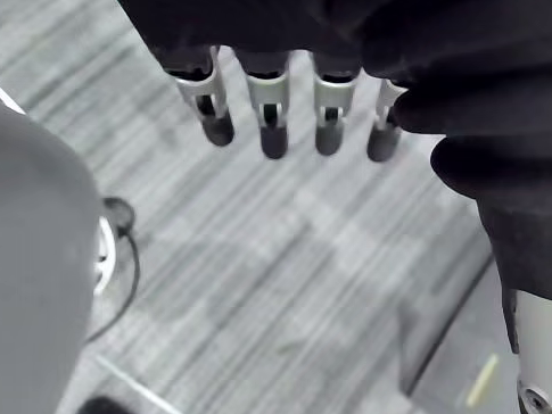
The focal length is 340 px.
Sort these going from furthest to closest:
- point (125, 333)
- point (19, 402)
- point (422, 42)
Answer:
point (125, 333)
point (19, 402)
point (422, 42)

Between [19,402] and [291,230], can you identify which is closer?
[19,402]

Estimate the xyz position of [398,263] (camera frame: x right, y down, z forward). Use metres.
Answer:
(0.256, 0.117, 0.691)

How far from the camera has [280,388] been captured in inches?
24.35

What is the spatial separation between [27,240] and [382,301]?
2.111 feet

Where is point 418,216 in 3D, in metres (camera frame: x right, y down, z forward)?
(0.303, 0.020, 0.709)

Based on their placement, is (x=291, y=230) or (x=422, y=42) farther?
(x=291, y=230)

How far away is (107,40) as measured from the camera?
25.29 inches

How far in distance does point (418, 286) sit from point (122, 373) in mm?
575

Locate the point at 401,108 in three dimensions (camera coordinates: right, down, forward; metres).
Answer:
(0.027, -0.021, 0.072)

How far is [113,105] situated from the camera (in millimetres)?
625

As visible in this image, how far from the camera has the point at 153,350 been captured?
0.585 metres

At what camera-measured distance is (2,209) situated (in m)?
0.141

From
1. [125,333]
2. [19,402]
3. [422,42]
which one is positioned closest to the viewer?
[422,42]

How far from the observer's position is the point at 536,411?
0.266 ft

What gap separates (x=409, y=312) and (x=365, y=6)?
0.723 m

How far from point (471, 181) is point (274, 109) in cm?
11.1

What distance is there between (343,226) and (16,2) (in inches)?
27.20

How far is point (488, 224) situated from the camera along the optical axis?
70 mm

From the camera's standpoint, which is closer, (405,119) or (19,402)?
(405,119)

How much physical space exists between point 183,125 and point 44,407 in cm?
53.9

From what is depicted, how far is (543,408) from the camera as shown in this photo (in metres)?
0.080

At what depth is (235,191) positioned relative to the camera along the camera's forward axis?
640mm
